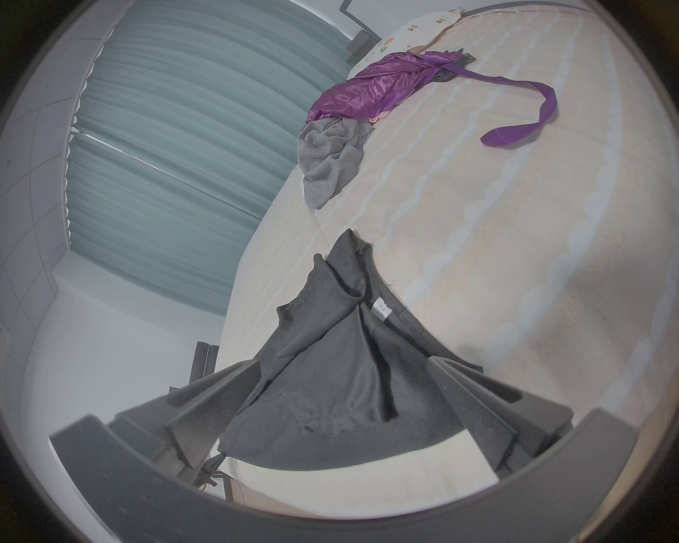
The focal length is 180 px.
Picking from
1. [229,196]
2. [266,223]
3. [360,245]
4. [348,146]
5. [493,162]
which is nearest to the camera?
[493,162]

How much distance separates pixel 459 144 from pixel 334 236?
212 millimetres

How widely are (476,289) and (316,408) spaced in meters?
0.186

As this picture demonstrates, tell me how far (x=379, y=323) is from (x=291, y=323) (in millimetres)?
171

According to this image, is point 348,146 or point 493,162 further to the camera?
point 348,146

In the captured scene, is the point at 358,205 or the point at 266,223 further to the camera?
the point at 266,223

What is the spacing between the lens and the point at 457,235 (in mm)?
133

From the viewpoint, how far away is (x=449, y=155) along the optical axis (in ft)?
0.530

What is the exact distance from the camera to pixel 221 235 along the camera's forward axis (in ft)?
5.353

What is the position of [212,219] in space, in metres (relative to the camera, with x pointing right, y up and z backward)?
(-1.218, 0.502, -1.500)

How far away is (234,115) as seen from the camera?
1005 mm

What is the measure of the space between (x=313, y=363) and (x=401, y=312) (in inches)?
4.95

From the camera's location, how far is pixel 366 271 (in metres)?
0.198

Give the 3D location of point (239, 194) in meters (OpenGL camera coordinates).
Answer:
(-0.888, 0.682, -1.430)

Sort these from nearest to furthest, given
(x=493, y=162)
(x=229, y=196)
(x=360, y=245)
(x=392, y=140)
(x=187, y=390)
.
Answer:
(x=187, y=390)
(x=493, y=162)
(x=360, y=245)
(x=392, y=140)
(x=229, y=196)

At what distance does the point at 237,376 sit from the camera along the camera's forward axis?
67 millimetres

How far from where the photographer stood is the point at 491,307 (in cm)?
9.6

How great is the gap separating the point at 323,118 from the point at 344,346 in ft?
1.501

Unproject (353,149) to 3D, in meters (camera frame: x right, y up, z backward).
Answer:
(0.028, 0.239, -0.317)

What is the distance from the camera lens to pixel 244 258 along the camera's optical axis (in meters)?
1.243

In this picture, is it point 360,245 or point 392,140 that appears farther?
point 392,140

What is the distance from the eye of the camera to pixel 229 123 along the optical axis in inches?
40.73

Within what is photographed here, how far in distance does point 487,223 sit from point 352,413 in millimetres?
189
